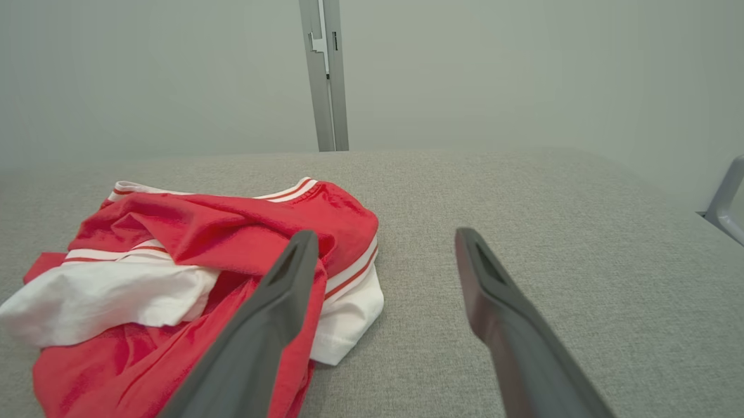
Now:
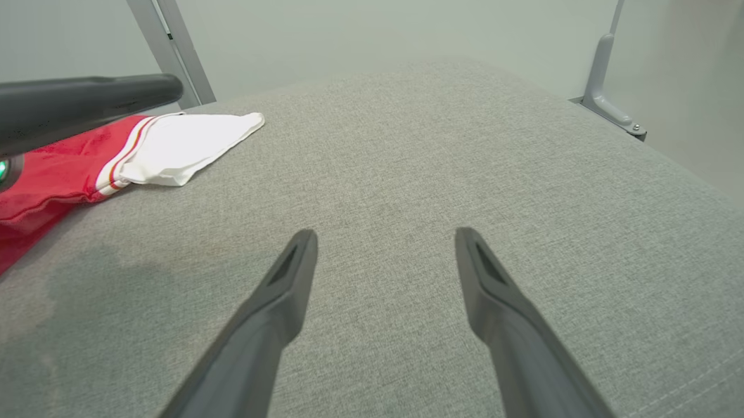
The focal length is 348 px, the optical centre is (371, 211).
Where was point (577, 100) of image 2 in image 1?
[700, 214]
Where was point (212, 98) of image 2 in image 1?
[346, 145]
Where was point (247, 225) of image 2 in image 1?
[401, 270]
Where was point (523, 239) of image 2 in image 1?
[665, 354]
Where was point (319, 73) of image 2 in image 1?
[442, 138]
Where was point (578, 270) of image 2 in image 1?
[720, 400]
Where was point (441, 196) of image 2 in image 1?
[583, 290]
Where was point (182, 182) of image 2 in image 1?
hidden
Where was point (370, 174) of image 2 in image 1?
[513, 252]
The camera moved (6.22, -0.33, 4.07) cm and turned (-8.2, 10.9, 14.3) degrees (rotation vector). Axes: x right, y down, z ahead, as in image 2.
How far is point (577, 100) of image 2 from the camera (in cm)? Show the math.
In image 1: (700, 214)
Lens distortion: too large to triangulate
Depth by eye ≈ 96.3 cm
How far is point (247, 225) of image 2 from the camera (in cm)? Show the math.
In image 1: (401, 270)
Lens distortion: small
Corrected for the turn = (401, 270) rotated by (8.2, -10.9, -14.3) degrees = (343, 219)
Parallax in x = 343 - 247 = 96 px
Pixels from centre = 343 - 371 = -28 px
Depth = (focal length * move right - pixels from centre * move ahead) / parallax = (348 * 6.22 - (-28) * 4.07) / 96 = (2164.56 - (-113.96)) / 96 = 2278.52 / 96 = 23.7 cm
